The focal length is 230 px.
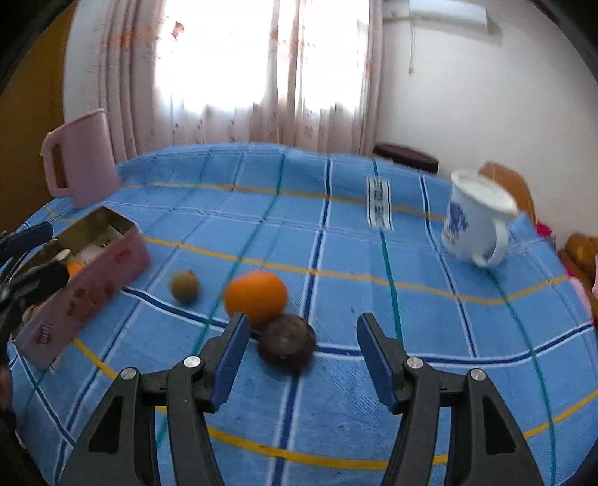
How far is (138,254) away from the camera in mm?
194

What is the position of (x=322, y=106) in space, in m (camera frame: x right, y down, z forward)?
(0.161, -1.165, 1.495)

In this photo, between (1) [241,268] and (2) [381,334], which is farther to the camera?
(1) [241,268]

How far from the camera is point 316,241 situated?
256mm

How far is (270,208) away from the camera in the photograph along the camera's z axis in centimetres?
31.1

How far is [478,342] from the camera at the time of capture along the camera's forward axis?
152 mm

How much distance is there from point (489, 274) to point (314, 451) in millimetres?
281

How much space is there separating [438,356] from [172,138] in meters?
1.243

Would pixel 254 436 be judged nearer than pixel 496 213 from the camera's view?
Yes

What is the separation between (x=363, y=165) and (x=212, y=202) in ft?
0.795

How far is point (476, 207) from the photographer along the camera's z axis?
0.654 feet

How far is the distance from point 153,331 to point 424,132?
2.484 m

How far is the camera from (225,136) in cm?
111.5

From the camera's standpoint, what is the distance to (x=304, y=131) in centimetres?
149.8

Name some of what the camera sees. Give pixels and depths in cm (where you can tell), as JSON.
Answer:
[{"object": "white mug", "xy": [475, 221], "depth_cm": 20.8}, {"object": "small brownish-green fruit", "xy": [184, 286], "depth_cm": 17.3}, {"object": "pink pitcher", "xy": [80, 157]}, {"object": "dark round fruit", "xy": [287, 342], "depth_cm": 13.6}]

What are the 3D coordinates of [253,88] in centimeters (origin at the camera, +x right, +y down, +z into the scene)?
(-28.4, -100.3, 106.6)

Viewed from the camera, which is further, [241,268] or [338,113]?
[338,113]

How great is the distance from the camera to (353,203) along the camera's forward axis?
324mm
